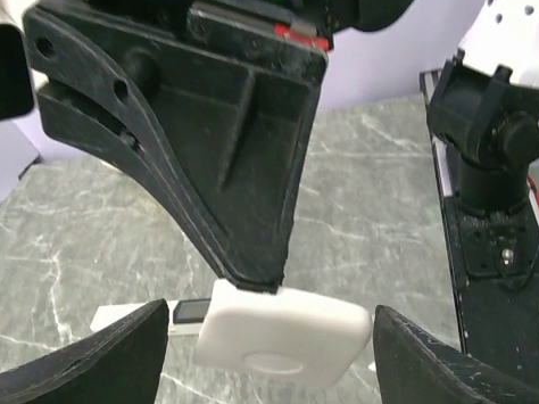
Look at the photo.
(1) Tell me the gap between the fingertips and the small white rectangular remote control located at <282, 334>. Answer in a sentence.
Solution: That's about 0.023 meters.
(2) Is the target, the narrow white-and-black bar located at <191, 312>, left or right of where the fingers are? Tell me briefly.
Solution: Left, that's it.
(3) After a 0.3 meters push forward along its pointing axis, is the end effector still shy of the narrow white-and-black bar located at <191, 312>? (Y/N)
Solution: N
